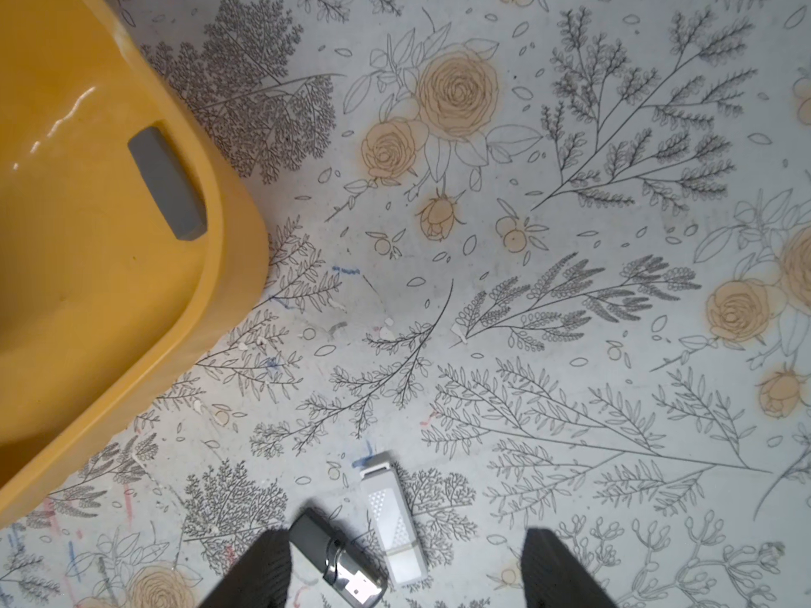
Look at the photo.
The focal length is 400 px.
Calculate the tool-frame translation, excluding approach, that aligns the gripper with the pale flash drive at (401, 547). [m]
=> left: 0.003; down: 0.085
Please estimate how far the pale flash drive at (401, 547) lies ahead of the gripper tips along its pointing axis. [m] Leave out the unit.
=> 0.062
